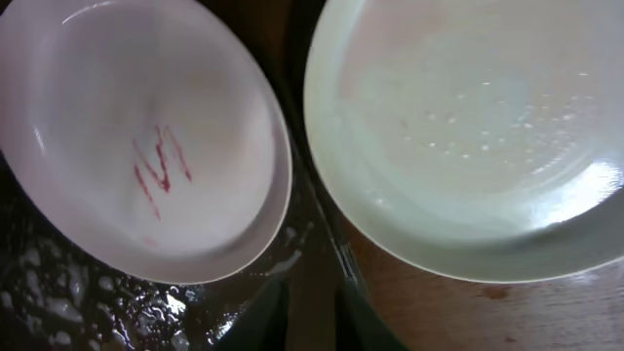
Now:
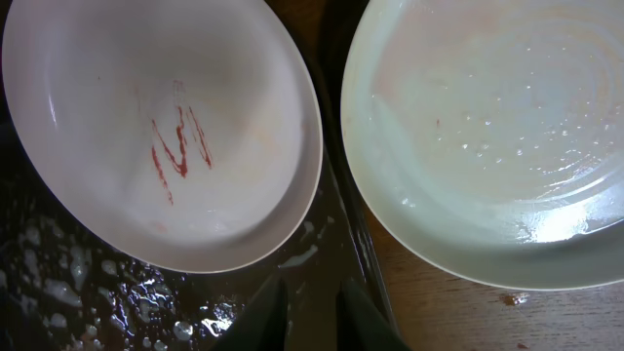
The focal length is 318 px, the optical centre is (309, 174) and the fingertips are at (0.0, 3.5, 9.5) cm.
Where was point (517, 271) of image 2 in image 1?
[496, 264]
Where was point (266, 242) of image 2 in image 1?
[250, 250]
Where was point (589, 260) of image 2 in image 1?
[565, 249]
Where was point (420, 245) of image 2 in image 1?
[397, 245]
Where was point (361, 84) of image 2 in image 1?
[325, 90]
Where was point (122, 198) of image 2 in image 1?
[111, 216]
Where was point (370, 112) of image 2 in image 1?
[337, 117]
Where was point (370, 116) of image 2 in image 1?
[337, 121]
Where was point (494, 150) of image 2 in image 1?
[461, 147]
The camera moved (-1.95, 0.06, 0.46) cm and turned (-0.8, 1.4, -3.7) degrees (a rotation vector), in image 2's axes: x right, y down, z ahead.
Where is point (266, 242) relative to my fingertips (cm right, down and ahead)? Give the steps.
Same point in image 1: (250, 250)
Lens distortion: small
With the camera's turn undone = (250, 250) rotated by (0.8, -1.4, 3.7) degrees = (237, 241)
Shift in x = 237 − 266 = -29 px
Pixels from centre = 237 − 309 = -72 px
Depth = (focal length × move right − pixels from centre × move ahead) ÷ shift = (318 × (-1.95) − (-72) × 0.46) ÷ (-29) = (-620.1 − (-33.12)) ÷ (-29) = -586.98 ÷ (-29) = 20.2 cm
Right of the camera = (x − centre x) × depth ÷ focal length = (266 − 309) × 20.2 ÷ 318 = -2.7 cm
Down from the camera = (y − centre y) × depth ÷ focal length = (242 − 174) × 20.2 ÷ 318 = 4.3 cm
Offset = (right, down, depth) − fingertips = (-2.7, 4.3, 20.2) − (0.0, 3.5, 9.5) = (-2.7, 0.8, 10.7) cm
Between the fingers? no
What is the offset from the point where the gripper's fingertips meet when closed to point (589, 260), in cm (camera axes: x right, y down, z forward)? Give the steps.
Same point in image 1: (565, 249)
Lens distortion: small
With the camera's turn undone = (565, 249) rotated by (0.8, -1.4, 3.7) degrees = (547, 259)
Shift in x = 547 − 589 = -42 px
Pixels from centre = 547 − 309 = 238 px
Depth = (focal length × move right − pixels from centre × move ahead) ÷ shift = (318 × (-1.95) − 238 × 0.46) ÷ (-42) = (-620.1 − 109.48) ÷ (-42) = -729.58 ÷ (-42) = 17.4 cm
Right of the camera ≈ 15.6 cm
Down from the camera ≈ 4.8 cm
Offset = (right, down, depth) − fingertips = (15.6, 4.8, 17.4) − (0.0, 3.5, 9.5) = (15.6, 1.3, 7.9) cm
Between the fingers? no
